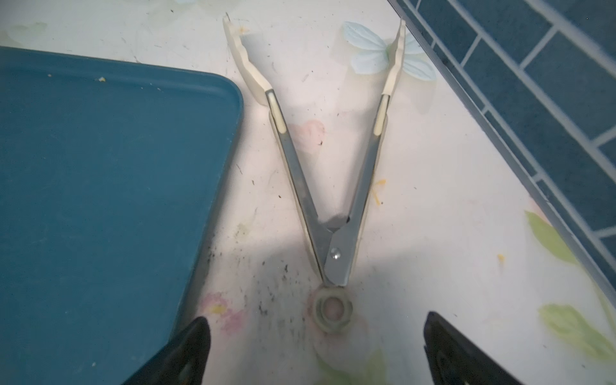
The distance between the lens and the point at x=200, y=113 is 0.175 meters.
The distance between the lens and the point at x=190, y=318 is 0.119 meters.
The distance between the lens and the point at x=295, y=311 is 0.125 meters.
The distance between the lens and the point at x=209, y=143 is 0.163 meters.
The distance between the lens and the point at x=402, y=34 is 0.217 meters.
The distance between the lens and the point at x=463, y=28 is 0.265 meters.
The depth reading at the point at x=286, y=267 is 0.135 meters.
